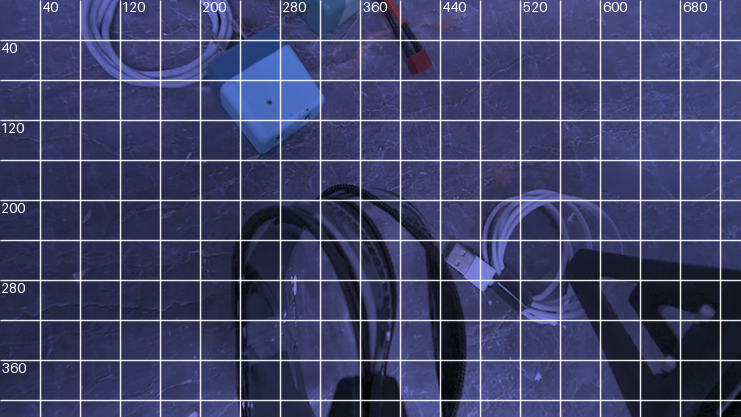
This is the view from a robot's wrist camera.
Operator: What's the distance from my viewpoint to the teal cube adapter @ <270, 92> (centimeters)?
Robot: approximately 19.0 cm
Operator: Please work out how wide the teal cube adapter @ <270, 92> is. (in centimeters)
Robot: approximately 4.4 cm
